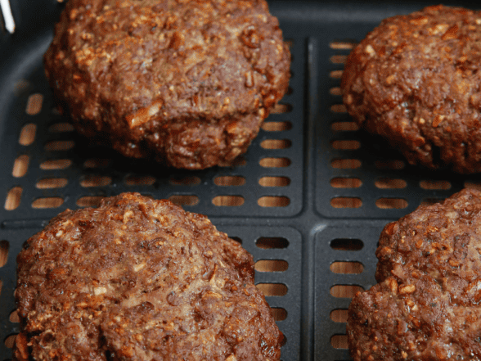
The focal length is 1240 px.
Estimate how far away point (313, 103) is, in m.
0.54
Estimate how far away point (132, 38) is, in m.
0.50
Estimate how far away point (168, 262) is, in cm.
43.8
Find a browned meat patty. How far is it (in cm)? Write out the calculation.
Position in the image: (140, 295)
Edges: (17, 278), (271, 313)
Size in the image = sqrt((271 - 17)^2 + (313 - 278)^2) = 256 px
Actual size ≈ 9.0 cm
Distance from the camera = focal length * actual size / size in the image = 1240 * 9.0 / 256 = 43.6 cm
